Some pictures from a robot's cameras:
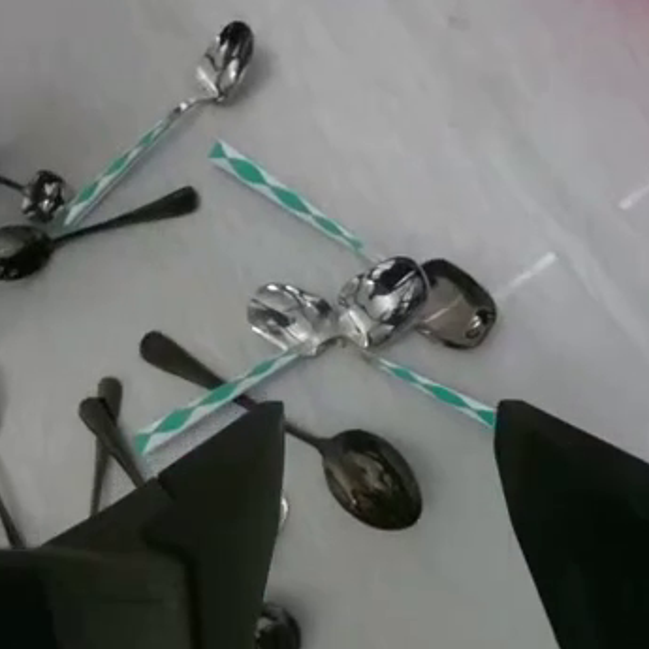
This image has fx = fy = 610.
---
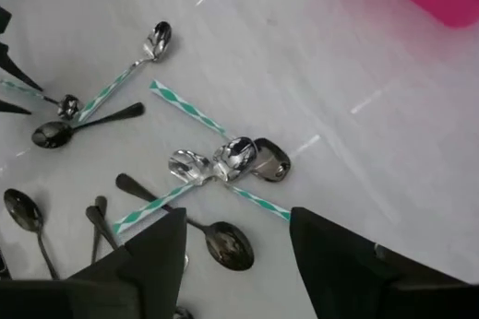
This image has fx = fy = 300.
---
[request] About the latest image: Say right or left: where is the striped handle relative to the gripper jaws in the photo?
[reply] left
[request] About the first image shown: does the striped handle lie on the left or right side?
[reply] left
